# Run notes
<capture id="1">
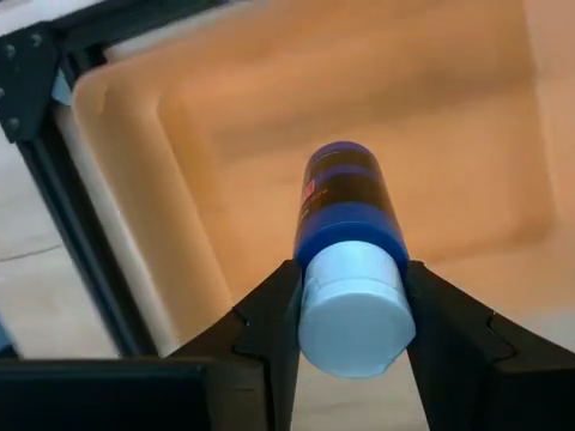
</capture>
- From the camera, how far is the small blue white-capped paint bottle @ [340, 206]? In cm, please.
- Somewhere near 10.6 centimetres.
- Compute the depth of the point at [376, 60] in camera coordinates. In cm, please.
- About 22.9 centimetres.
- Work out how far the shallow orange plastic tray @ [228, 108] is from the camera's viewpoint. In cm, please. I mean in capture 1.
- Close to 25.6 centimetres.
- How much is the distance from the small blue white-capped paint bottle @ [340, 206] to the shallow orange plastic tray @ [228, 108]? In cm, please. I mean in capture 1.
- Roughly 17.3 centimetres.
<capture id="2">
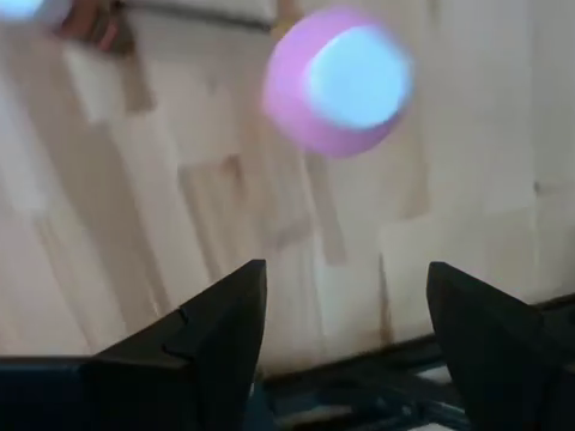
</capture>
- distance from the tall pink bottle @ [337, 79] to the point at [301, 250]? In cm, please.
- approx 19.3 centimetres
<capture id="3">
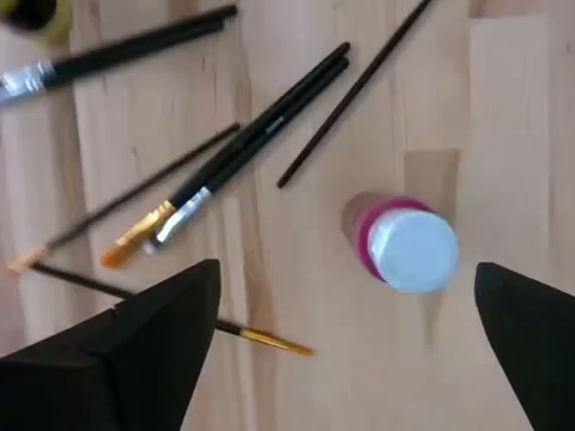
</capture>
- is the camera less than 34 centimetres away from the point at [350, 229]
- Yes.
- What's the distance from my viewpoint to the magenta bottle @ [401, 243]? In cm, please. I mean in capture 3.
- Depth: 12.1 centimetres.
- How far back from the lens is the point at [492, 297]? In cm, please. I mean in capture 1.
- It's 26.2 centimetres away.
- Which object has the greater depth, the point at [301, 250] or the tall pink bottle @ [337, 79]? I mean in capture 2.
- That's the point at [301, 250].
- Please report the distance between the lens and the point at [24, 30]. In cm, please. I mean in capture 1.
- Around 23.9 centimetres.
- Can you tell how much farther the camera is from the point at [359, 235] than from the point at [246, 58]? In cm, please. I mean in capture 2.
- 3.8 centimetres.
